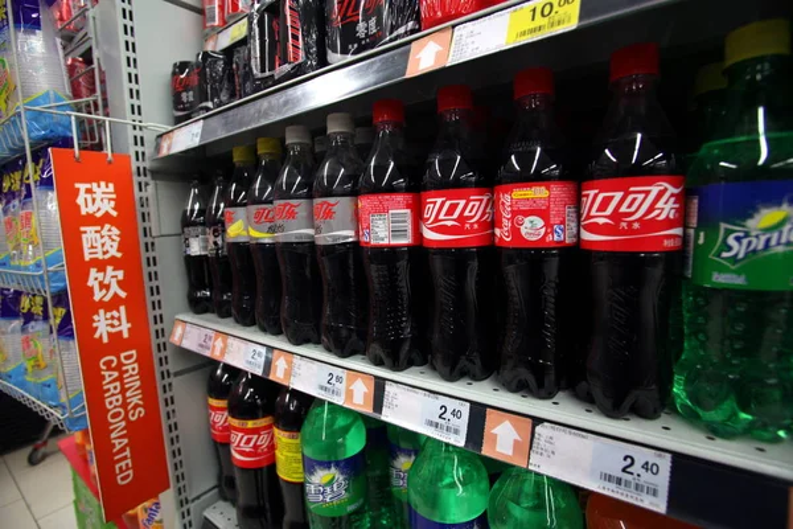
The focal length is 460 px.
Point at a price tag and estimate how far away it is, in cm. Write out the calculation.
Position in the image: (603, 466)
Endpoints: (534, 443), (668, 486)
Size in pixels = sqrt((668 - 534)^2 + (486 - 443)^2) = 141 px
True size: about 7.8 cm
Depth = focal length * true size / size in pixels = 460 * 7.8 / 141 = 25.4 cm
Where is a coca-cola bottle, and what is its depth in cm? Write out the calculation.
Position in the image: (633, 245)
Endpoints: (631, 409), (636, 44)
Size in pixels = sqrt((636 - 631)^2 + (409 - 44)^2) = 365 px
True size: about 22.4 cm
Depth = focal length * true size / size in pixels = 460 * 22.4 / 365 = 28.2 cm
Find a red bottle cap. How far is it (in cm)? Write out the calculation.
Position in the image: (635, 61)
Endpoints: (611, 68), (657, 53)
Size in pixels = sqrt((657 - 611)^2 + (68 - 53)^2) = 48 px
True size: about 2.9 cm
Depth = focal length * true size / size in pixels = 460 * 2.9 / 48 = 27.8 cm
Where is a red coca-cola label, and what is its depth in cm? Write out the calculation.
Position in the image: (633, 213)
Endpoints: (582, 217), (682, 210)
Size in pixels = sqrt((682 - 582)^2 + (217 - 210)^2) = 100 px
True size: about 5.9 cm
Depth = focal length * true size / size in pixels = 460 * 5.9 / 100 = 27.1 cm
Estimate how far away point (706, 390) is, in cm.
27.3
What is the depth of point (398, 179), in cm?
37.3
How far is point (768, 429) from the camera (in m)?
0.25
